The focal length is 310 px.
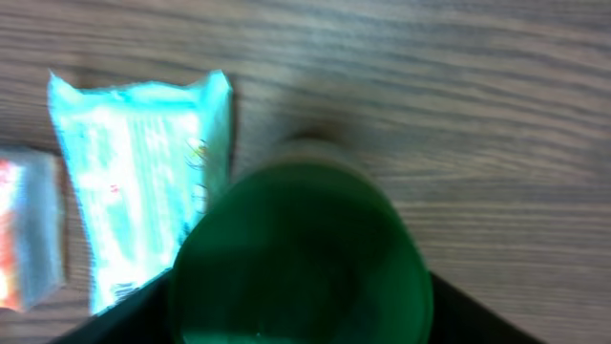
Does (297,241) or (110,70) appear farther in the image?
(110,70)

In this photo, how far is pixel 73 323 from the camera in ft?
0.591

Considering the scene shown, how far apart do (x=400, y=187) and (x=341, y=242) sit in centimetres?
8.9

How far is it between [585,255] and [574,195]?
1.34 inches

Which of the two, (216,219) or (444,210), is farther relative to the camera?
(444,210)

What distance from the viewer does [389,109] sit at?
5.78 inches

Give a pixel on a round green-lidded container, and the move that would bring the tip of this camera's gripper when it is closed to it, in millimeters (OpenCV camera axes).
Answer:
[301,252], offset (0, -15, -20)

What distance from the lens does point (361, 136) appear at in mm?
150

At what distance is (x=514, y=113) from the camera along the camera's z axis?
0.475ft

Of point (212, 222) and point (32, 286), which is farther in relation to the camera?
point (32, 286)

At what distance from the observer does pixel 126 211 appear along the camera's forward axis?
0.138 metres

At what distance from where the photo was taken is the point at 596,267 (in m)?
0.159

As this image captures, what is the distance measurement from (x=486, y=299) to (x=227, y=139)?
0.160 meters

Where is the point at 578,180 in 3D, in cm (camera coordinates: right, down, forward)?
(13.5, 0.5, 15.0)

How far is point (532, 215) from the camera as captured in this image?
0.155m

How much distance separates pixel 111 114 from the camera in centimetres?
12.9

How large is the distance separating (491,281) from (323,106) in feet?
0.421

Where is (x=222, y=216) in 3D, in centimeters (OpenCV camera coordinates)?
(-2.0, 1.1, 7.7)
